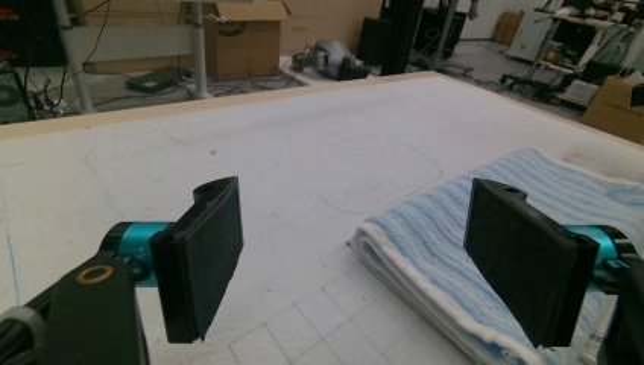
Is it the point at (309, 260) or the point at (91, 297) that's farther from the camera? the point at (309, 260)
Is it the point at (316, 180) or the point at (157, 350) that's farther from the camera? the point at (316, 180)
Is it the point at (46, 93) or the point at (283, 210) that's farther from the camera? the point at (46, 93)
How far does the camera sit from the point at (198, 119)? 351 millimetres
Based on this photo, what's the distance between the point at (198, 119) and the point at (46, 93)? 1719 millimetres
